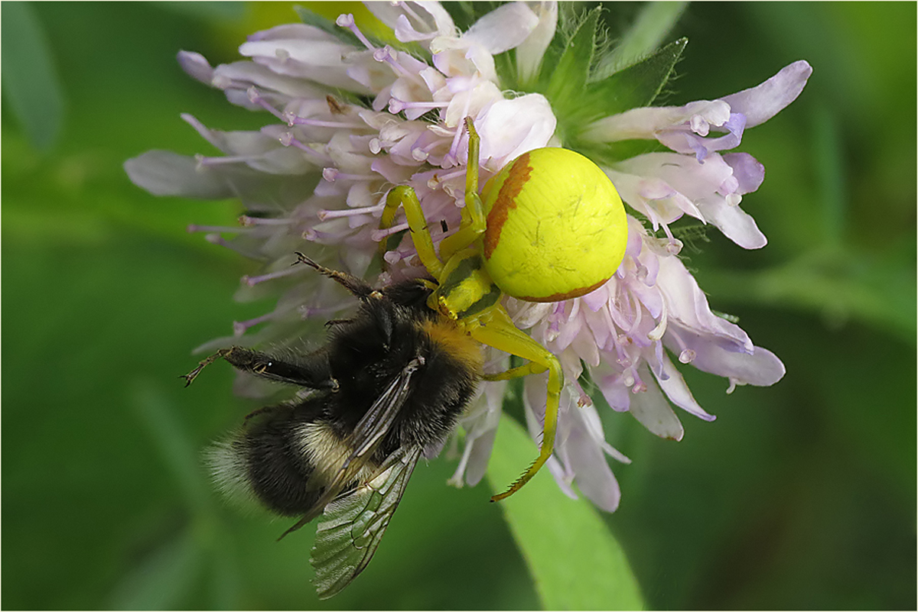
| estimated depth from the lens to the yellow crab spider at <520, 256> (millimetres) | 67 |
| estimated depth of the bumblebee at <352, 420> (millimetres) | 68 |
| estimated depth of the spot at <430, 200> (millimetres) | 72 |
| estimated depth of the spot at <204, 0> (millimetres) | 85 |
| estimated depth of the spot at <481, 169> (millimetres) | 71 |
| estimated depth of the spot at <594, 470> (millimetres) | 81 |
